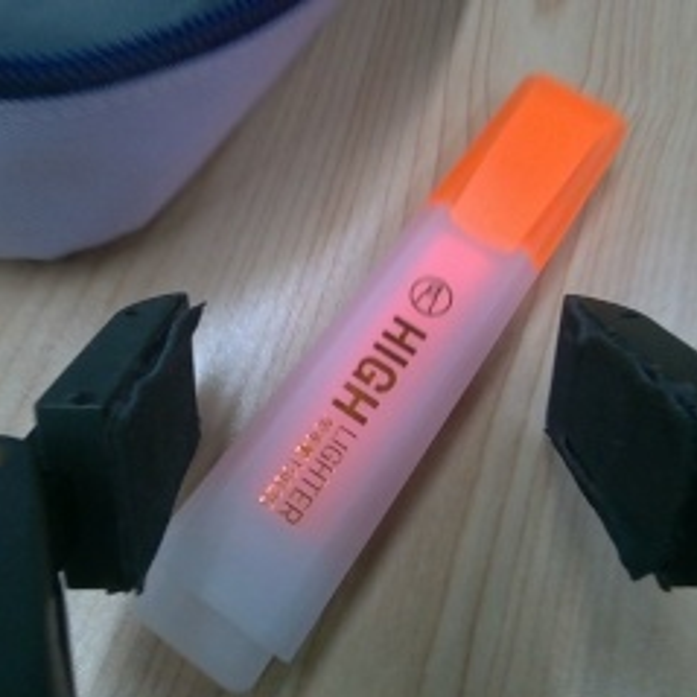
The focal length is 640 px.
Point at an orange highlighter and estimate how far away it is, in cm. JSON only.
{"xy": [374, 395], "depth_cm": 9.8}
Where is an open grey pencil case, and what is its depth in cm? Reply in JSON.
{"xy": [13, 161], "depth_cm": 9.4}
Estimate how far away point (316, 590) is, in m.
0.088
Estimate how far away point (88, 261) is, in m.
0.121
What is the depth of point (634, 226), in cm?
12.9
